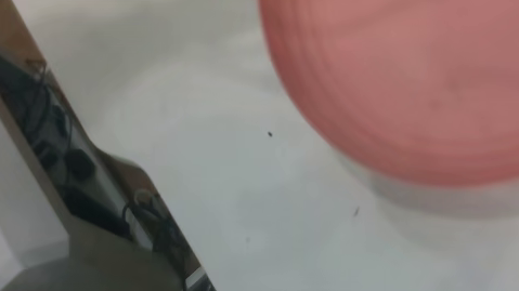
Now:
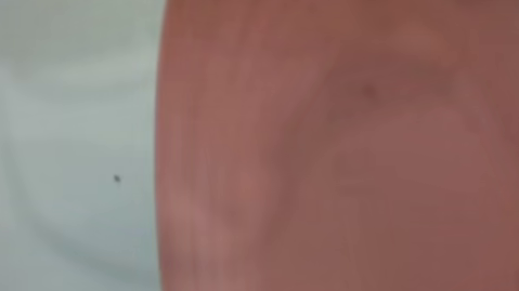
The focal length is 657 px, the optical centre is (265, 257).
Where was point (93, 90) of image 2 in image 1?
[244, 76]
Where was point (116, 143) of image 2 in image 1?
[266, 110]
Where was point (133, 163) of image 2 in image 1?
[282, 121]
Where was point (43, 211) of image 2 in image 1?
[219, 168]
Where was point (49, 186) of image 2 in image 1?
[221, 150]
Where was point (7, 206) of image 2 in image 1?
[191, 169]
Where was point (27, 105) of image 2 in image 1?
[196, 97]
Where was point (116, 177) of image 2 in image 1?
[270, 134]
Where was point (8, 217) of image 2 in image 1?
[194, 178]
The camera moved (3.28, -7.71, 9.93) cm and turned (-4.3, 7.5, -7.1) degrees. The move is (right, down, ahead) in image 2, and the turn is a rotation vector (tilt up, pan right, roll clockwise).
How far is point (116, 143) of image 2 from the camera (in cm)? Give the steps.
Match in image 1: (266, 110)
Lens distortion: small
Corrected for the turn = (266, 110) rotated by (4.3, -7.5, 7.1) degrees = (201, 52)
Parallax in y = 52 - 143 = -91 px
Pixels from centre = 52 - 257 = -205 px
Depth = (focal length * move down - pixels from centre * move ahead) / parallax = (657 * (-7.71) - (-205) * 9.93) / (-91) = (-5065.47 - (-2035.65)) / (-91) = -3029.82 / (-91) = 33.3 cm
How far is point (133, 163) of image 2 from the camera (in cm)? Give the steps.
Match in image 1: (282, 121)
Lens distortion: small
Corrected for the turn = (282, 121) rotated by (4.3, -7.5, 7.1) degrees = (216, 66)
Parallax in y = 66 - 163 = -97 px
Pixels from centre = 66 - 257 = -191 px
Depth = (focal length * move down - pixels from centre * move ahead) / parallax = (657 * (-7.71) - (-191) * 9.93) / (-97) = (-5065.47 - (-1896.63)) / (-97) = -3168.84 / (-97) = 32.7 cm
